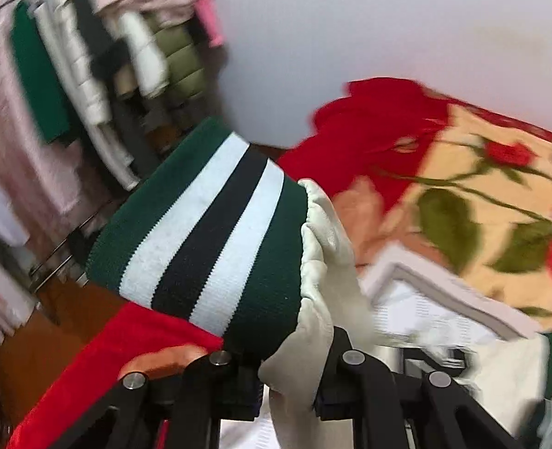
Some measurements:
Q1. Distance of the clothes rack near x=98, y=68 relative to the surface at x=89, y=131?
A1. 23.6 centimeters

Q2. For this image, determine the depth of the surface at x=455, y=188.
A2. 45.3 centimeters

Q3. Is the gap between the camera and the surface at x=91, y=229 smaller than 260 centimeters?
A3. Yes

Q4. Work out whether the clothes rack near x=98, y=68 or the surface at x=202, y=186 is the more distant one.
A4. The clothes rack near x=98, y=68

